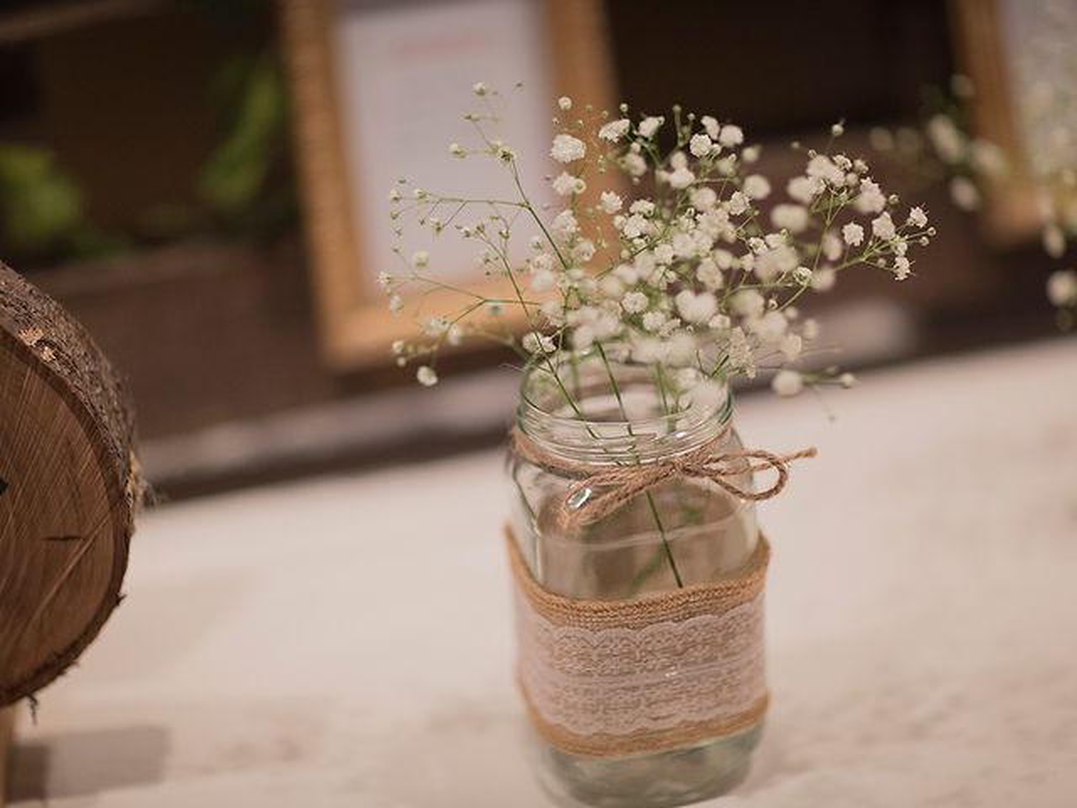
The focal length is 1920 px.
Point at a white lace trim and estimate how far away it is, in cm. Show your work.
Pixel: (643, 670)
Endpoints: (520, 677), (763, 664)
Apparent size = sqrt((763 - 520)**2 + (677 - 664)**2) = 243 px
True size ~ 8.1 cm
Depth = focal length * true size / apparent size = 1920 * 8.1 / 243 = 64.0 cm
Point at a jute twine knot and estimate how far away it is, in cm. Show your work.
Pixel: (650, 475)
Endpoints: (529, 462), (815, 455)
Apparent size = sqrt((815 - 529)**2 + (462 - 455)**2) = 286 px
True size ~ 9.5 cm
Depth = focal length * true size / apparent size = 1920 * 9.5 / 286 = 63.8 cm
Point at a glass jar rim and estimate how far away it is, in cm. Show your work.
Pixel: (623, 428)
Endpoints: (517, 419), (731, 416)
Apparent size = sqrt((731 - 517)**2 + (419 - 416)**2) = 214 px
True size ~ 7.1 cm
Depth = focal length * true size / apparent size = 1920 * 7.1 / 214 = 63.7 cm
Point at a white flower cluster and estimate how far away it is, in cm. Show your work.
Pixel: (677, 249)
Endpoints: (384, 280), (929, 234)
Apparent size = sqrt((929 - 384)**2 + (280 - 234)**2) = 547 px
True size ~ 17.9 cm
Depth = focal length * true size / apparent size = 1920 * 17.9 / 547 = 62.8 cm
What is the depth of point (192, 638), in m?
0.811
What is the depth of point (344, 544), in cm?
88.4
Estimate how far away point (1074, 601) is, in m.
0.767
